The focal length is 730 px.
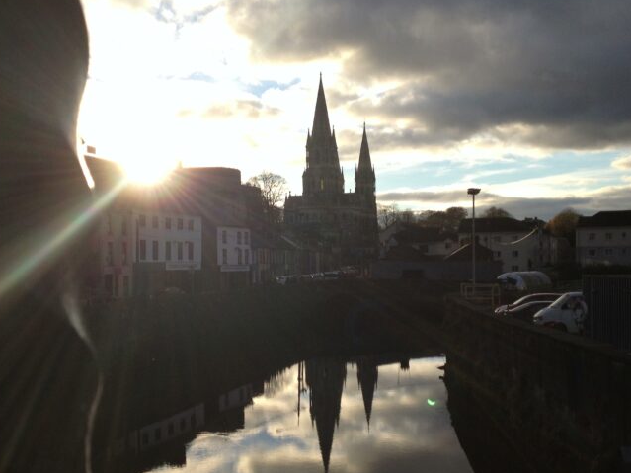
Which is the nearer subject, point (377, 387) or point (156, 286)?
point (377, 387)

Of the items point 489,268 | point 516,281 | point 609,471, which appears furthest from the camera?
point 489,268

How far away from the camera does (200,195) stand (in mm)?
68858

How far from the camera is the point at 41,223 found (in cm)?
88

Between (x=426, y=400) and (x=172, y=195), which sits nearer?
(x=426, y=400)

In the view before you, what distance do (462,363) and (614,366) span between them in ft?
67.4

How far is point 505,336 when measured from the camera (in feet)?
78.9

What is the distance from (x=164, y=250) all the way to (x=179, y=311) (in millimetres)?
13655

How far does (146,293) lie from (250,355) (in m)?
7.24

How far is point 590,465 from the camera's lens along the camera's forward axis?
1342 centimetres

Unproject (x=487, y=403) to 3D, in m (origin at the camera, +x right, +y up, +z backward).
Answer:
(6.19, -6.02, -26.22)

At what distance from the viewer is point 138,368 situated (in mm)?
33723

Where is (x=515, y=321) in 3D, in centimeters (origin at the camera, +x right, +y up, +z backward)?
(635, -270, -2319)

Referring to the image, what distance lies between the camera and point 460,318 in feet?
119

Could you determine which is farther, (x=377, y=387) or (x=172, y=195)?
(x=172, y=195)

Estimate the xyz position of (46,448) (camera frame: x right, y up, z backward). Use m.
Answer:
(-0.31, -0.24, -0.83)

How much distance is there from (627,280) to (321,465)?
32.1 ft

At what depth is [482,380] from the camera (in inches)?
1095

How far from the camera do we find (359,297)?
71.9m

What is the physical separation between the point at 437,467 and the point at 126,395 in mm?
13878

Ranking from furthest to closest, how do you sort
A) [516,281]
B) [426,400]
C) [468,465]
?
[516,281] → [426,400] → [468,465]

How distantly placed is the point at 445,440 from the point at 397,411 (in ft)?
17.0

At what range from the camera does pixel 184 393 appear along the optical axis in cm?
3052
